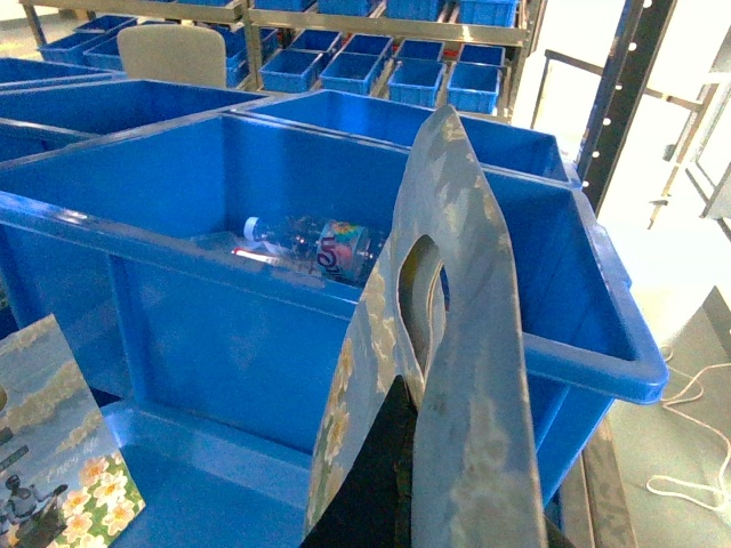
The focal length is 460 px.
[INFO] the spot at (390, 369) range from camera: 4 inches
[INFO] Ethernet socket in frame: no
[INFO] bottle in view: yes
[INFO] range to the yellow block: not in the image
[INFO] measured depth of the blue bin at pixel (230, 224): 26 inches
